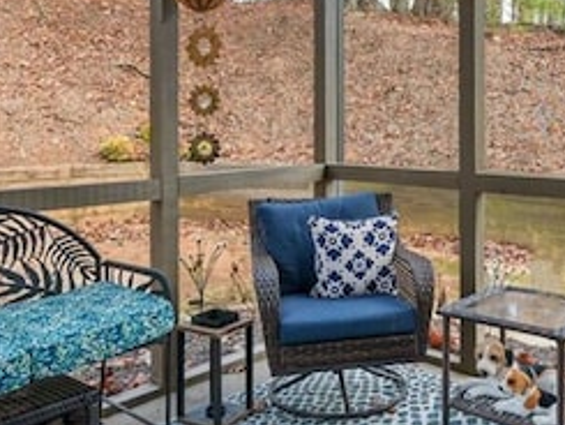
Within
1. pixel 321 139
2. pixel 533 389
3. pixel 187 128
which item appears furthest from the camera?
pixel 321 139

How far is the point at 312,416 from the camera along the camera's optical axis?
3.30 m

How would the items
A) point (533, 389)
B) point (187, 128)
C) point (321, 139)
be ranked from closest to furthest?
point (533, 389) → point (187, 128) → point (321, 139)

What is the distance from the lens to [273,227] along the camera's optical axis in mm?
3603

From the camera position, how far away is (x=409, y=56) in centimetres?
395

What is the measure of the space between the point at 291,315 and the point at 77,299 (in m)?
0.92

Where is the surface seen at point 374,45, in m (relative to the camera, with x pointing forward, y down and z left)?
(4.12, -1.04, -0.57)

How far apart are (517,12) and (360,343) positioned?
1.85 metres

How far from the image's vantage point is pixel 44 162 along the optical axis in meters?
3.16

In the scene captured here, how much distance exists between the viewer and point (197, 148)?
372cm

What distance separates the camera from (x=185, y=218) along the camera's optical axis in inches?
147

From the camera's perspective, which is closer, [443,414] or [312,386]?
[443,414]

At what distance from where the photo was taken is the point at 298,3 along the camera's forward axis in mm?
4126

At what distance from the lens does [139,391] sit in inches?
143

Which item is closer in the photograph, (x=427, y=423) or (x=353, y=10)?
(x=427, y=423)

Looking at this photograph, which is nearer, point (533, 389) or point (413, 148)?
point (533, 389)

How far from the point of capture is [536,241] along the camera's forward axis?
3.49m

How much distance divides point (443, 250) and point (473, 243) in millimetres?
236

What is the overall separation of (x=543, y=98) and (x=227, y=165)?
1750 millimetres

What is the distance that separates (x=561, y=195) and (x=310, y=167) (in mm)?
1566

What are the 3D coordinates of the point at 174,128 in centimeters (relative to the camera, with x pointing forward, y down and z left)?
(354, -44, 54)

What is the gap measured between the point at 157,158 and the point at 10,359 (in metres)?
1.32

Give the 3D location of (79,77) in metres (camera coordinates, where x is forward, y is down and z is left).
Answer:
(3.22, -0.63, 0.92)
